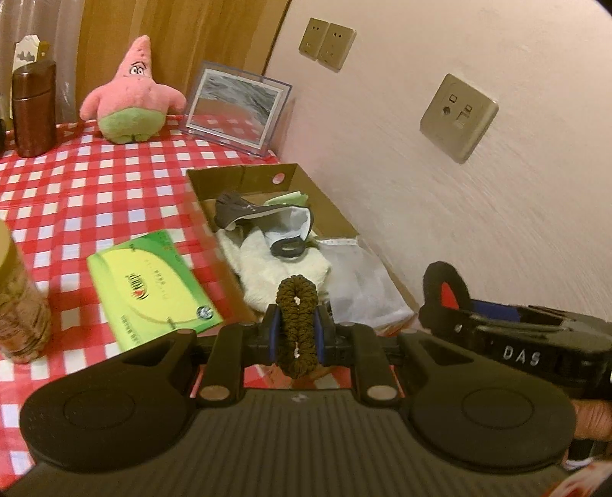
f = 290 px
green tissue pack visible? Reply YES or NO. YES
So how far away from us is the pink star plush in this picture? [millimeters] 442 mm
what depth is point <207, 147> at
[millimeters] 590 mm
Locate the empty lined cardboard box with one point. no empty lined cardboard box in this image
